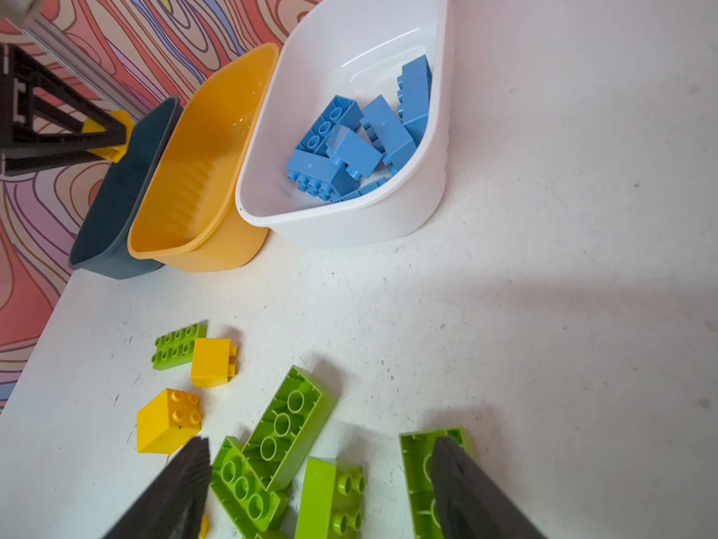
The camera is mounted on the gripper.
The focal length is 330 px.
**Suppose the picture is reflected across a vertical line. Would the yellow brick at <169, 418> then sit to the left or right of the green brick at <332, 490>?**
right

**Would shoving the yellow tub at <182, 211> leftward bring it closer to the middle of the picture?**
no

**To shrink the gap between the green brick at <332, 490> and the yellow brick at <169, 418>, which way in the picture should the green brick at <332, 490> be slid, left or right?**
left

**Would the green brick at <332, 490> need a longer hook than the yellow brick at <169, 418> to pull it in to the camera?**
no

